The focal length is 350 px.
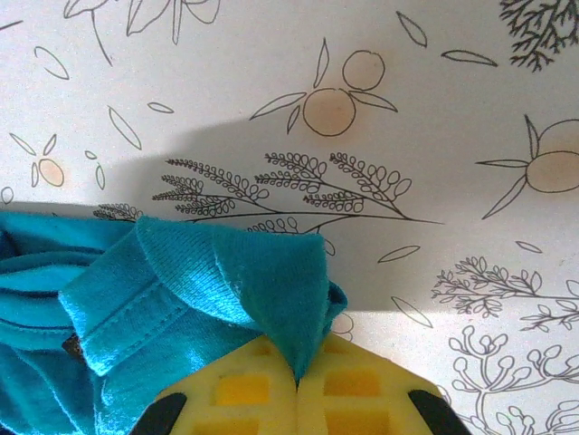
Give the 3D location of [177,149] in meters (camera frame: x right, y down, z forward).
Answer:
(-0.030, -0.018, 0.092)

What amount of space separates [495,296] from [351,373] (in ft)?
0.14

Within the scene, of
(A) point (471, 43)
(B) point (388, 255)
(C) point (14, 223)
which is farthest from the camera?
(C) point (14, 223)

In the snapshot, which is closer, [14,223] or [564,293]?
[564,293]

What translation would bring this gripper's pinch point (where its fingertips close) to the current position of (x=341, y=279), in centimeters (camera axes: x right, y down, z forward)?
(1.2, -1.9, 0.3)

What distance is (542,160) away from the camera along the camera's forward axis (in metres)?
0.07

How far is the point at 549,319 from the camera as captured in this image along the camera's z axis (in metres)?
0.09

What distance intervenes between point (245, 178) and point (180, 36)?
0.04 metres

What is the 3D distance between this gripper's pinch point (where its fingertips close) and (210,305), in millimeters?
29

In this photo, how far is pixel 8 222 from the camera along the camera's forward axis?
0.393 feet

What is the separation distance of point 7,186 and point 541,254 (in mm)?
158

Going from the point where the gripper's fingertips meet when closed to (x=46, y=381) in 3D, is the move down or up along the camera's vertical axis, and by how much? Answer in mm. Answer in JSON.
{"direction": "down", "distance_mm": 22}

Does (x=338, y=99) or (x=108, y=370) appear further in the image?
(x=108, y=370)

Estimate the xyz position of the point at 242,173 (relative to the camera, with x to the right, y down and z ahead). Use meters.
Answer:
(-0.013, -0.011, 0.090)

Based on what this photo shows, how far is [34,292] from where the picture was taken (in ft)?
0.39

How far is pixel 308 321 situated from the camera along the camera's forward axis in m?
0.07

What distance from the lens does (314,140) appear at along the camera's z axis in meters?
0.08

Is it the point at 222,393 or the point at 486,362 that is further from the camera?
the point at 486,362

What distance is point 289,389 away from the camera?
0.210 feet

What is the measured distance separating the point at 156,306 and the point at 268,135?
5.1cm

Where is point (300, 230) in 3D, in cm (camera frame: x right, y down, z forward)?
(0.2, 0.4, 9.3)

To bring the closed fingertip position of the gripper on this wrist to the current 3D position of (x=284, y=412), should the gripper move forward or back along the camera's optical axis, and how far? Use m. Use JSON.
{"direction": "back", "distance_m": 0.036}

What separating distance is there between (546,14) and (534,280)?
0.181 ft

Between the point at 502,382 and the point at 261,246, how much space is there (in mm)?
78

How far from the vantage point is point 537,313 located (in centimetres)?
8.5

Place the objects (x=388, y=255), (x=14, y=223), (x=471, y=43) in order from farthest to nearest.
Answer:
(x=14, y=223), (x=388, y=255), (x=471, y=43)

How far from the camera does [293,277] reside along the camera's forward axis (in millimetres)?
77
